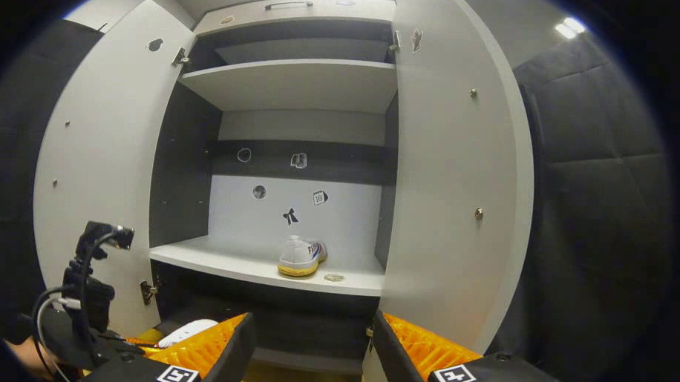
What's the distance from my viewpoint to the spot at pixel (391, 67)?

40.1 cm.

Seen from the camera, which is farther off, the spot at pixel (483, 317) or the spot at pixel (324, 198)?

The spot at pixel (324, 198).

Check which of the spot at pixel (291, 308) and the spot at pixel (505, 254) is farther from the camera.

The spot at pixel (291, 308).

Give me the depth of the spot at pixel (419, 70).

25.9 cm.

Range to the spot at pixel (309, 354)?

34.4 cm.

